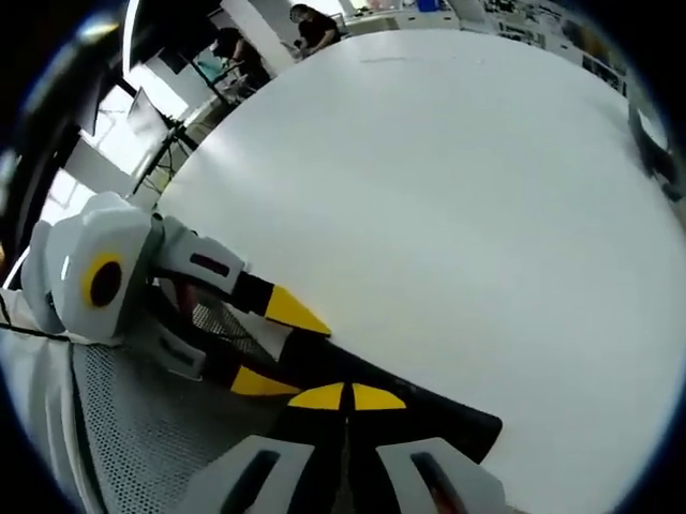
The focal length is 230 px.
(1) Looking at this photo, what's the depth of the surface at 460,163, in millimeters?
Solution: 177
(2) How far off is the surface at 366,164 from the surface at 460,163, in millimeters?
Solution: 98
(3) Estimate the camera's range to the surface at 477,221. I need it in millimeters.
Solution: 154
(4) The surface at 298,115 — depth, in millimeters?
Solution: 335
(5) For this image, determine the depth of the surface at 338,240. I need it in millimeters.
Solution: 196
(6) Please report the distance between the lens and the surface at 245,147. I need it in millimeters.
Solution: 364
